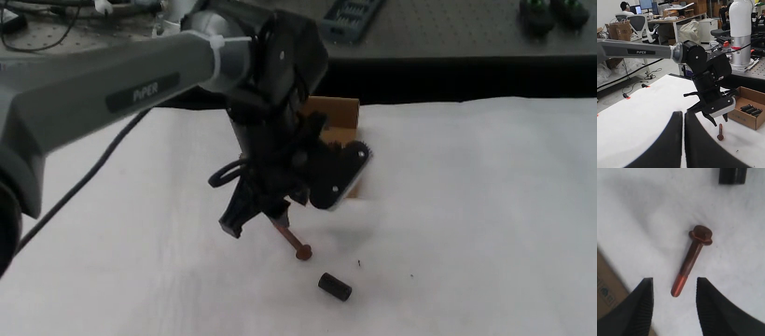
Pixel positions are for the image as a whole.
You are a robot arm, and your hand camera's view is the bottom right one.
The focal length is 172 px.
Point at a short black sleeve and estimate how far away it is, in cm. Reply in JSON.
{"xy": [732, 175], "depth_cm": 12.8}
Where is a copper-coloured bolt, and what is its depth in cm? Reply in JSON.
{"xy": [695, 257], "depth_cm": 15.4}
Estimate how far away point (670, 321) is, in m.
0.20
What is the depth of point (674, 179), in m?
0.15
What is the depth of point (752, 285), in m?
0.16
